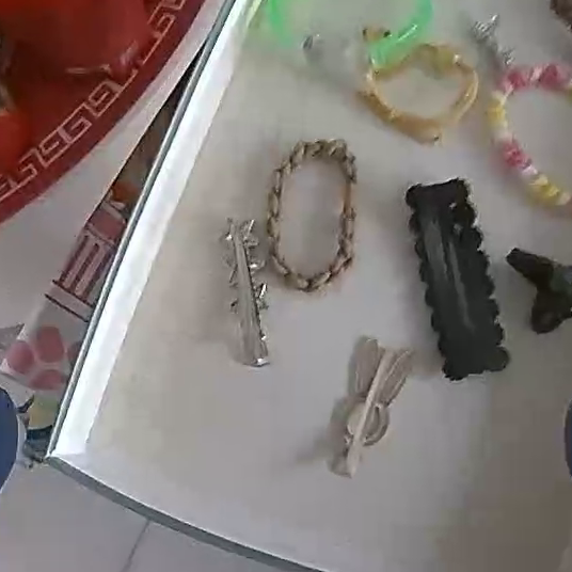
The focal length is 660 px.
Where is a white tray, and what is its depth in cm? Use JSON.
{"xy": [461, 511], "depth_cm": 23.5}
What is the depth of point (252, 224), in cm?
27.6
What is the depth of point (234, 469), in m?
0.249
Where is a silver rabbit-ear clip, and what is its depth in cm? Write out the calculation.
Position in the image: (241, 241)
Opposite edges: (240, 222), (257, 367)
Size in pixels = √((257 - 240)² + (367 - 222)²) = 146 px
Actual size ≈ 6.1 cm
Distance = focal length × actual size / size in pixels = 660 × 6.1 / 146 = 27.6 cm
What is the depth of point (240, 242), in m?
0.272
